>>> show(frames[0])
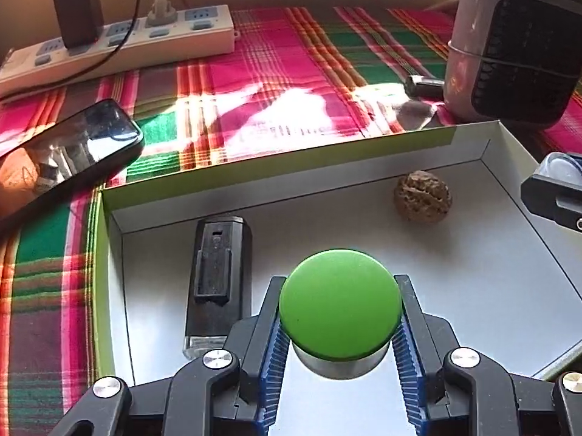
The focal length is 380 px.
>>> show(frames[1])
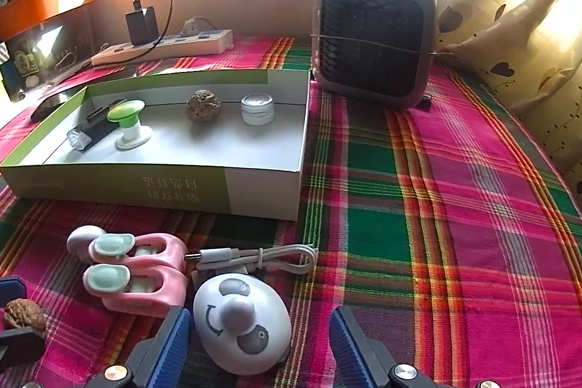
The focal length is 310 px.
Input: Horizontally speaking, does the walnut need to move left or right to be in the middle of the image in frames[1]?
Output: right
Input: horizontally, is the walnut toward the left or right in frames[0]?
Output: right
